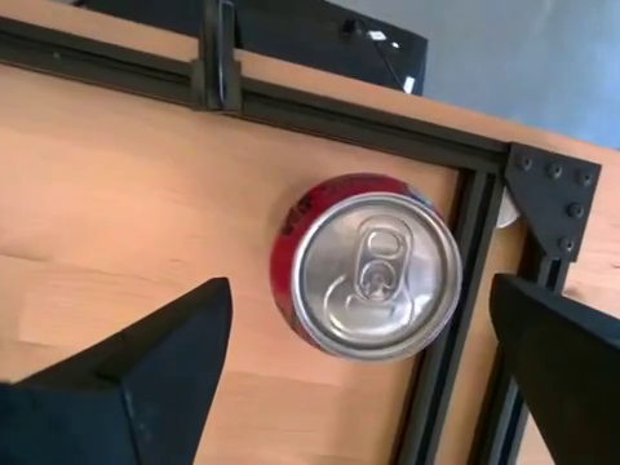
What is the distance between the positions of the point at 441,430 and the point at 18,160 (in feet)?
0.939

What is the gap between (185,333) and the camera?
0.253 ft

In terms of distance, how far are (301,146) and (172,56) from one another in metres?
0.081

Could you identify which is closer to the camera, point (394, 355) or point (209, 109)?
point (394, 355)

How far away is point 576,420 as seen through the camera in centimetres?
7.5

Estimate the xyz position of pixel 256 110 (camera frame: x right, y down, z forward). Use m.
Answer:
(-0.028, -0.064, 0.221)

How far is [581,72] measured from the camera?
1.160 meters

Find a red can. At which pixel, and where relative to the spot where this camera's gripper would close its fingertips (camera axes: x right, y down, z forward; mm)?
(373, 269), offset (6, -7, 21)

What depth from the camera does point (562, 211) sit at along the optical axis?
24.1 cm

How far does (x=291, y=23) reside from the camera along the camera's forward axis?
0.604 metres

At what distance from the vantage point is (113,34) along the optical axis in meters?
0.214

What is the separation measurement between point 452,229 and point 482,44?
1.061 m

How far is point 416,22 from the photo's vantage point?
107.3 cm

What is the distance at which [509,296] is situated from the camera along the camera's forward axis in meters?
0.096

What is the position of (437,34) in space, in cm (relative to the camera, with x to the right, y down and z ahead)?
(33.3, -51.8, 108.8)

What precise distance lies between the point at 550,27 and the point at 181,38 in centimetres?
125.8

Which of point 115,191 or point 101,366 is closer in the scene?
point 101,366

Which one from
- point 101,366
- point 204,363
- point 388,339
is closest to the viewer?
point 101,366
